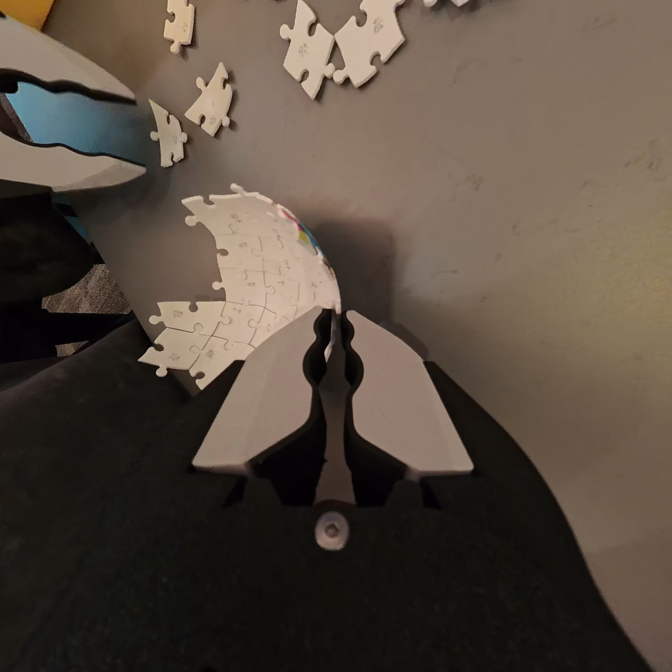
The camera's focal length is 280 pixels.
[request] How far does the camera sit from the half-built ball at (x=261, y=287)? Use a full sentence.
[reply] From where the picture was taken, the half-built ball at (x=261, y=287) is about 186 mm away.
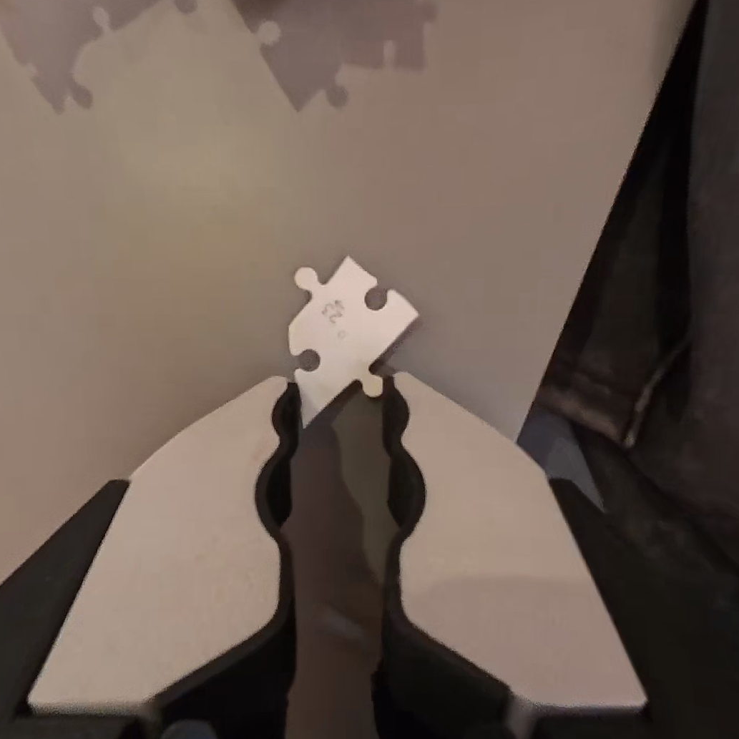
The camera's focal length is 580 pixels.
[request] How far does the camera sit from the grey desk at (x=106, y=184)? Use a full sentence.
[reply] From where the picture was taken, the grey desk at (x=106, y=184) is about 155 mm away.
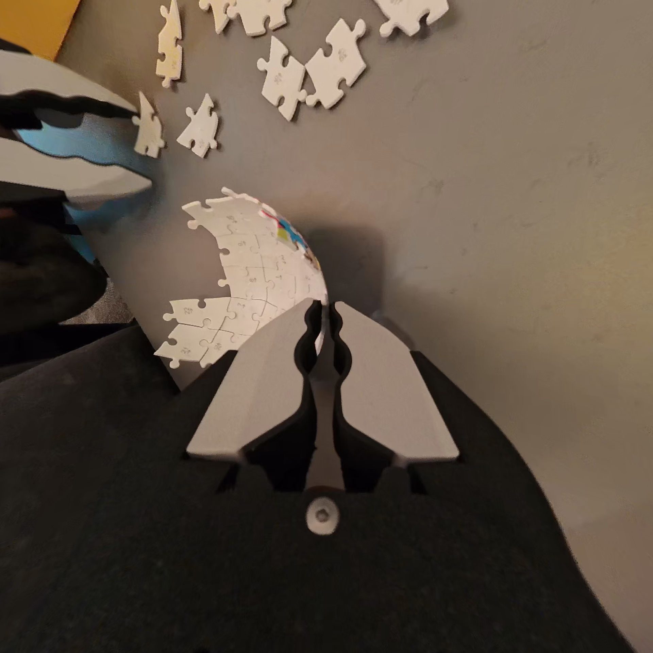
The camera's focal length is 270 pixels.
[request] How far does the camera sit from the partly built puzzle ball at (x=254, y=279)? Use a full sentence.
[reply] From where the picture was taken, the partly built puzzle ball at (x=254, y=279) is about 191 mm away.
